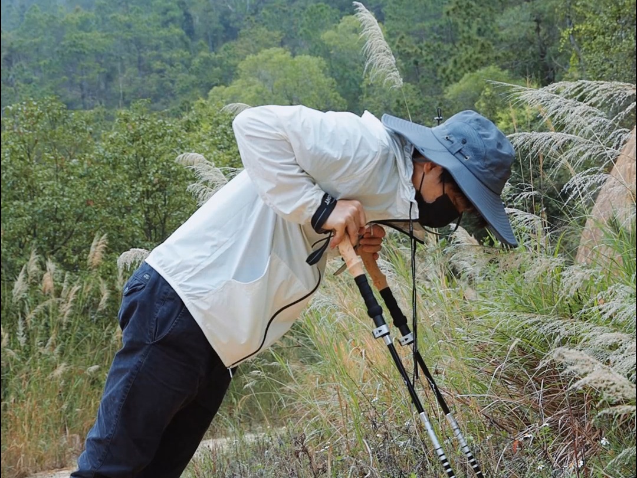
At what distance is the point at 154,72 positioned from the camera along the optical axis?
32594 millimetres

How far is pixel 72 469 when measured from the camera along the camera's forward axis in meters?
5.74

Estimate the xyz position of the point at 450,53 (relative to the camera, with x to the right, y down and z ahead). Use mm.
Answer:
(3667, -5138, 21797)

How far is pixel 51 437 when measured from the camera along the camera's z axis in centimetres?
596

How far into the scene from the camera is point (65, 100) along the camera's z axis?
3325cm

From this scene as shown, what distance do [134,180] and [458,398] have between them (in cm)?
610

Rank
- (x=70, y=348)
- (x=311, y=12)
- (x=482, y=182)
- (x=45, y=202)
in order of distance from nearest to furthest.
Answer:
(x=482, y=182) → (x=70, y=348) → (x=45, y=202) → (x=311, y=12)

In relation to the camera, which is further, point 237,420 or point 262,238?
point 237,420

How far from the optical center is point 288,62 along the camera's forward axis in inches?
1098

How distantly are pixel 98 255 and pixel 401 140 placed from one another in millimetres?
4834

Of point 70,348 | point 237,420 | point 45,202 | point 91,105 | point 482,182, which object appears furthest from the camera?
point 91,105

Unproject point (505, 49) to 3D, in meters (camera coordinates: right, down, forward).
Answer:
(4.63, -4.70, 19.50)

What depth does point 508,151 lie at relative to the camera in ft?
8.91

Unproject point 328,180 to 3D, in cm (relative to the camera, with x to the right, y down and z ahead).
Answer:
(3, -20, 262)

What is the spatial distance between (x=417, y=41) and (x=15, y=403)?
20.1m

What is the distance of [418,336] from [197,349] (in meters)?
1.75

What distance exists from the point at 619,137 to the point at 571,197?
13.6 inches

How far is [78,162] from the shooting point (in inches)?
383

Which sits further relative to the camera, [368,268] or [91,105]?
[91,105]

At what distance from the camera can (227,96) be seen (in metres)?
26.7

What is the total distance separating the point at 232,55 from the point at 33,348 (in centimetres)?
2503

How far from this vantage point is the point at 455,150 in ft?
8.77

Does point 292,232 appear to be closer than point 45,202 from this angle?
Yes
